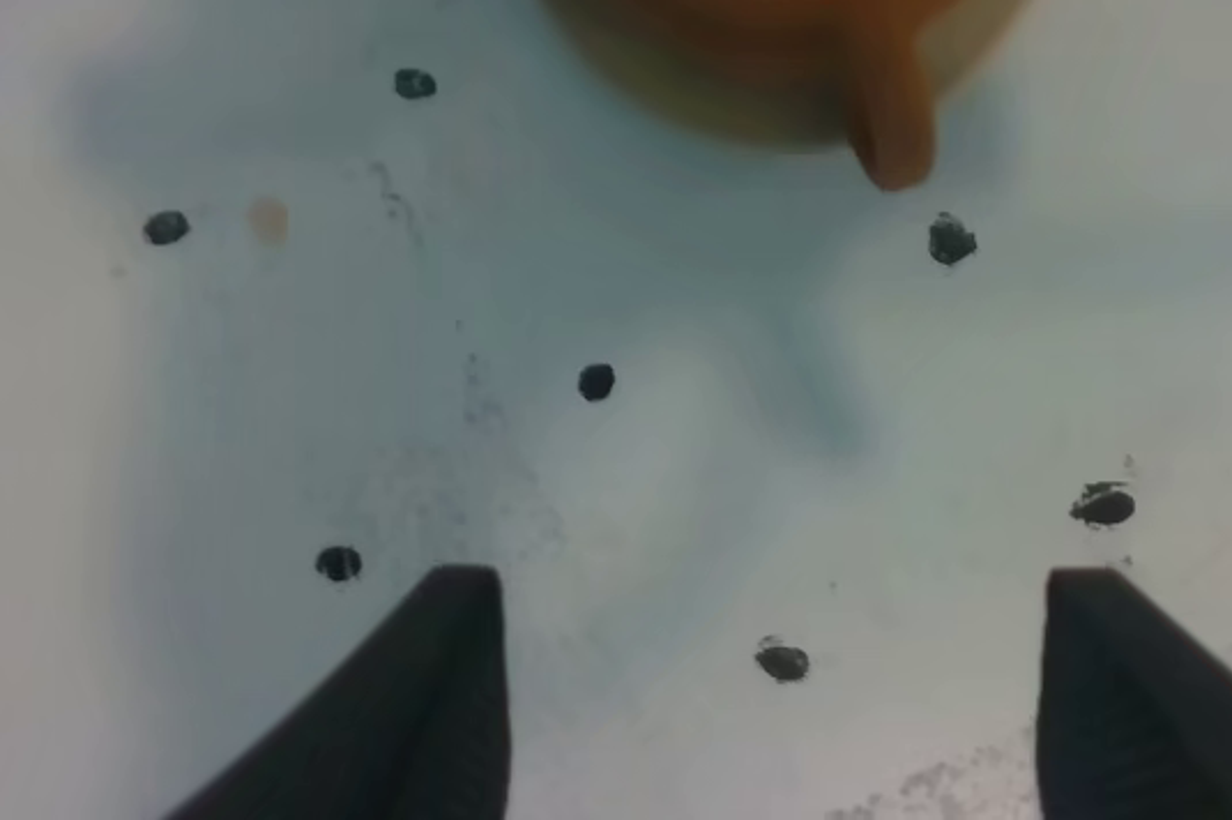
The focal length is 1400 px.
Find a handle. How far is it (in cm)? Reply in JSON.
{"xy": [892, 107], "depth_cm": 23.8}
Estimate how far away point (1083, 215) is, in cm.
28.5
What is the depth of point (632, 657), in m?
0.281
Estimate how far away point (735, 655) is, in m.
0.280
